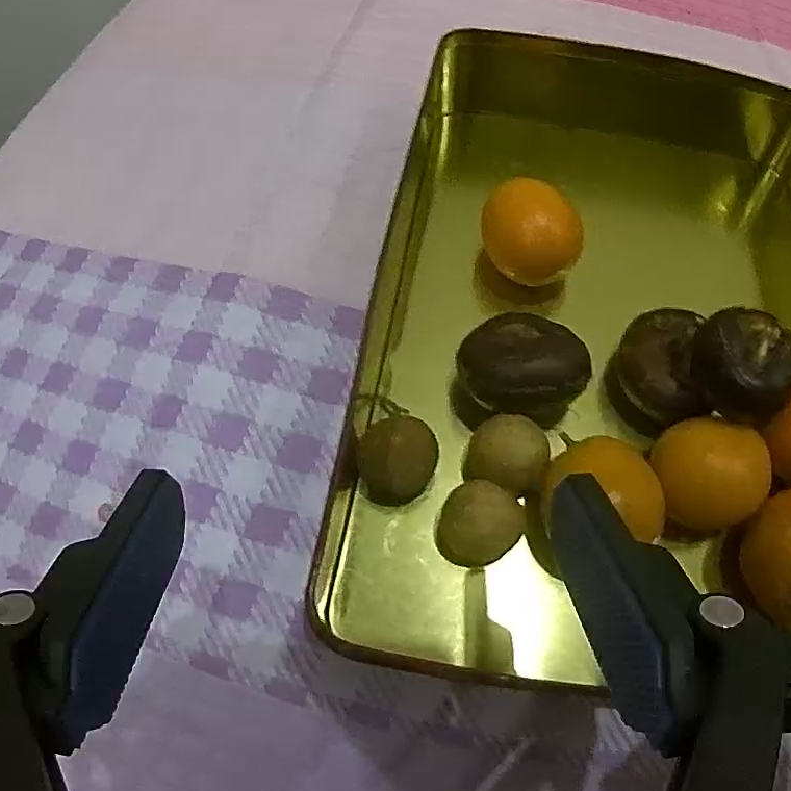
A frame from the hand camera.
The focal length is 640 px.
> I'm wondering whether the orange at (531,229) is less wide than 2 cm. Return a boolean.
false
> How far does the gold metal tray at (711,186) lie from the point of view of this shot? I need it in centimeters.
about 25.3 cm
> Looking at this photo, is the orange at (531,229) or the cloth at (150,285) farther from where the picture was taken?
the cloth
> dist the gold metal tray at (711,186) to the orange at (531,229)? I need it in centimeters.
about 11.1 cm
